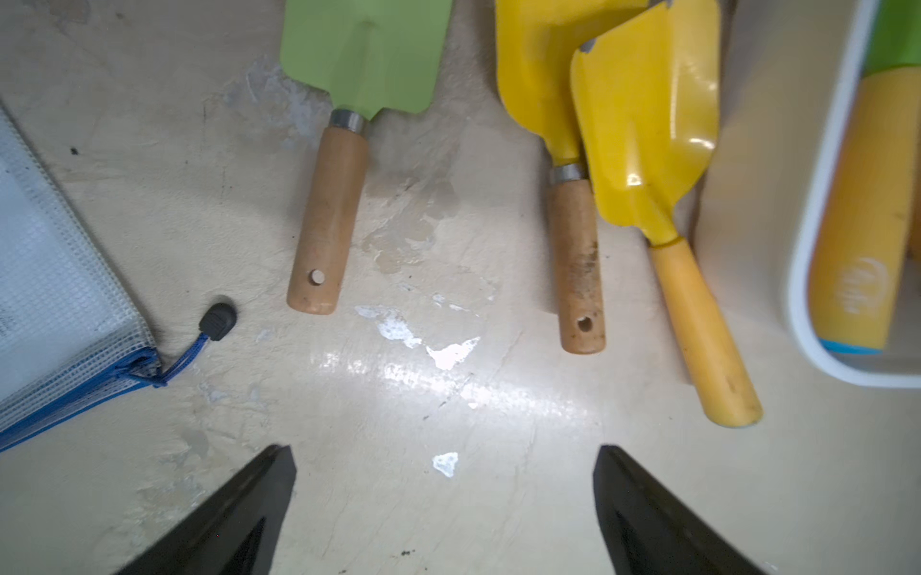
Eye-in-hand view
Coming at the green shovel near (x=332, y=214) from the same side as the yellow wood-handled shovel near (x=576, y=250): is that the right or left in the camera image?
Right
In a photo editor, should I drag the green shovel near (x=332, y=214) right or left to bring it horizontally closer to the yellow wood-handled shovel near (x=576, y=250)?
Right
Treating the picture as a map oriented with south at the top, which is further south: the yellow wood-handled shovel near (x=576, y=250) or the yellow-handled shovel near (x=653, y=149)?
The yellow-handled shovel
